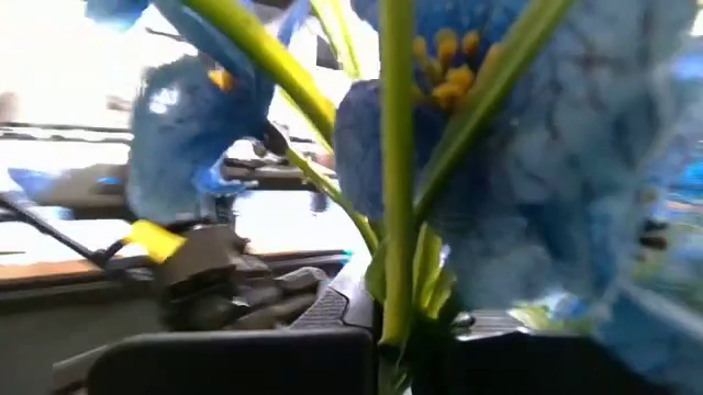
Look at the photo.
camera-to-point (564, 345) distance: 0.035 metres
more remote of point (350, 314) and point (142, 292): Point (142, 292)
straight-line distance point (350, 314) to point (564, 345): 0.036 metres
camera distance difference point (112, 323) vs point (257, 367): 0.515 metres
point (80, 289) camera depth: 0.591 metres
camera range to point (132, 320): 0.561 metres
